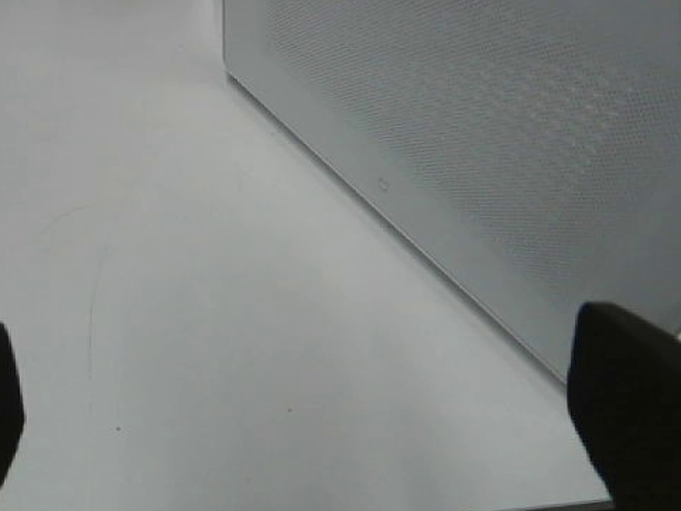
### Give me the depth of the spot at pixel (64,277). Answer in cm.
About 41.6 centimetres.

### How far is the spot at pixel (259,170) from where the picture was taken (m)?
The depth is 0.484 metres.

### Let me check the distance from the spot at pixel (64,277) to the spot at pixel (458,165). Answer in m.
It's about 0.242 metres.

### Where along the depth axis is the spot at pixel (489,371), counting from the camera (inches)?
16.4 inches.

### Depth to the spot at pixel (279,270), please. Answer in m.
Maybe 0.439 metres.

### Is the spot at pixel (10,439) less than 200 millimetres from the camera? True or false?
True.

